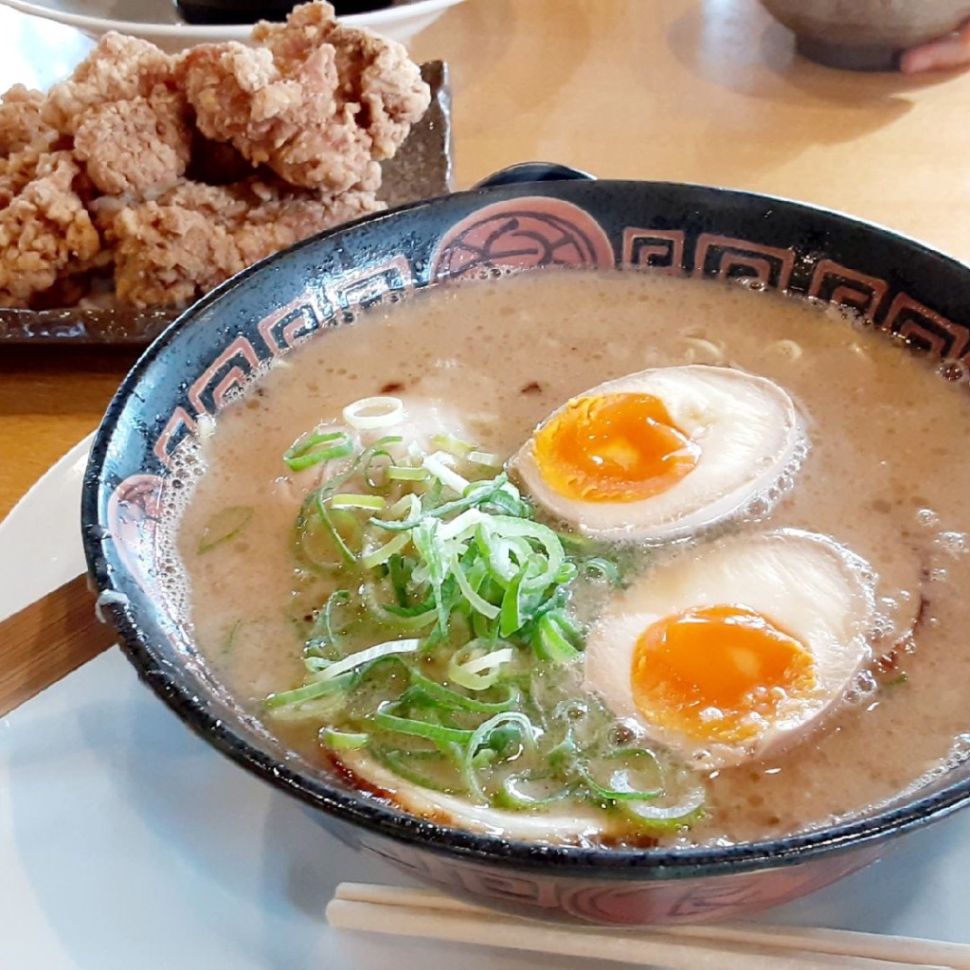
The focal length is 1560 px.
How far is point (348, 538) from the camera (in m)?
0.322
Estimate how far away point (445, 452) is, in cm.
34.2
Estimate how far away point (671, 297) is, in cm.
38.5
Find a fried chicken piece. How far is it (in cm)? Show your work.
Location: (213, 234)
Opposite edges: (115, 260), (370, 193)
Span in pixels = √((370 - 115)² + (260 - 193)²) = 264 px
Real span ≈ 6.8 cm
Distance from the camera = focal length × real span / span in pixels = 1560 × 6.8 / 264 = 40.2 cm
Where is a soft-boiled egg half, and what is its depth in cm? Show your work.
Location: (735, 643)
Opposite edges: (601, 695), (872, 588)
Span in pixels = √((872 - 601)² + (695 - 588)²) = 291 px
Real span ≈ 5.5 cm
Distance from the camera = focal length × real span / span in pixels = 1560 × 5.5 / 291 = 29.5 cm
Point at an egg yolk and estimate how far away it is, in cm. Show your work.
Location: (718, 672)
Opposite edges: (631, 677), (813, 668)
Span in pixels = √((813 - 631)² + (677 - 668)²) = 182 px
Real span ≈ 3.4 cm
Distance from the camera = focal length × real span / span in pixels = 1560 × 3.4 / 182 = 29.1 cm
